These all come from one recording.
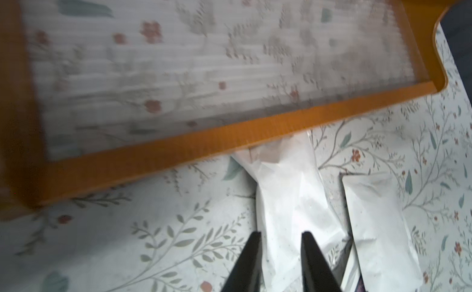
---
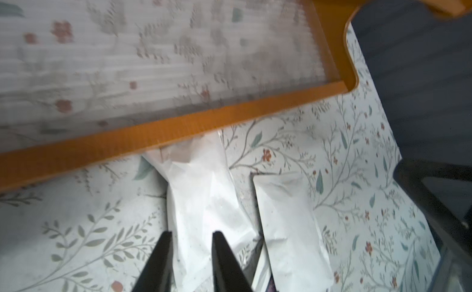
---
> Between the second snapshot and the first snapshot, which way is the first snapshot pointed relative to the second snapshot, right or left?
left
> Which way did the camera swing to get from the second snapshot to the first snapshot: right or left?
left
